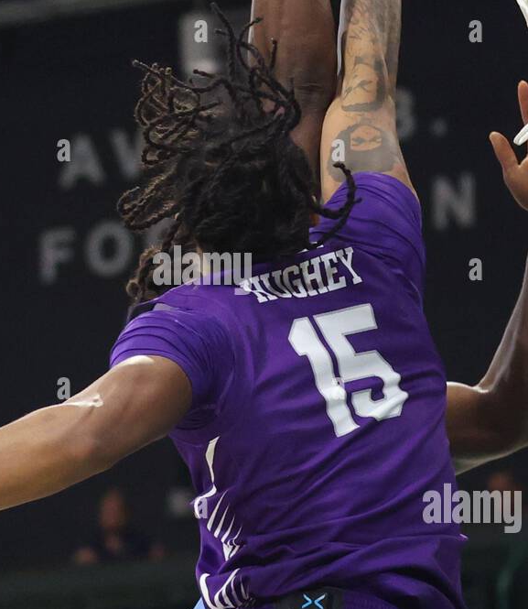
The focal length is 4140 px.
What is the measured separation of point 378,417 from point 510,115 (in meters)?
19.8

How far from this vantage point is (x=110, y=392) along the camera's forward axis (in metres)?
6.01

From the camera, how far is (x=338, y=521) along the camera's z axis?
20.6 ft

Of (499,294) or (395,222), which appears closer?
(395,222)

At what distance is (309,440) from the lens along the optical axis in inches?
249

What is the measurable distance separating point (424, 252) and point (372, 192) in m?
0.14

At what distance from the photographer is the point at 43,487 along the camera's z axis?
587 cm

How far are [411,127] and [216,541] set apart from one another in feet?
67.4

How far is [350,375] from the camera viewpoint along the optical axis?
644 cm

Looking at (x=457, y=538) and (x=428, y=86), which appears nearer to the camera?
(x=457, y=538)

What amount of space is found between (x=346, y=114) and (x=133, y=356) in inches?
38.6

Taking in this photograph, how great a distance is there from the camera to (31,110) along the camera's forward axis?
30.0 m

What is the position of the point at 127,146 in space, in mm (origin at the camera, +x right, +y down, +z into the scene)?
(-951, -1105, 28913)

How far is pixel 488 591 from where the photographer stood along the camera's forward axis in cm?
2197

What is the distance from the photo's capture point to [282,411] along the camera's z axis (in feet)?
20.7

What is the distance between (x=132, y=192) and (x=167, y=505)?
68.7 feet

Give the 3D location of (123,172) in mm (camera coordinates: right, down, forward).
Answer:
(-981, -918, 28850)

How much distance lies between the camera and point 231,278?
658cm

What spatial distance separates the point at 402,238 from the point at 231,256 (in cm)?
33

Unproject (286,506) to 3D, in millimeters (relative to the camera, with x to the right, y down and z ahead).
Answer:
(35, 308, 6313)

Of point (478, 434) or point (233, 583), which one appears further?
point (478, 434)

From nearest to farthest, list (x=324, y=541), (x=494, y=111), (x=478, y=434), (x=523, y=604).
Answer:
(x=324, y=541)
(x=478, y=434)
(x=523, y=604)
(x=494, y=111)

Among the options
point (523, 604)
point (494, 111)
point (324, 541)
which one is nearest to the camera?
point (324, 541)
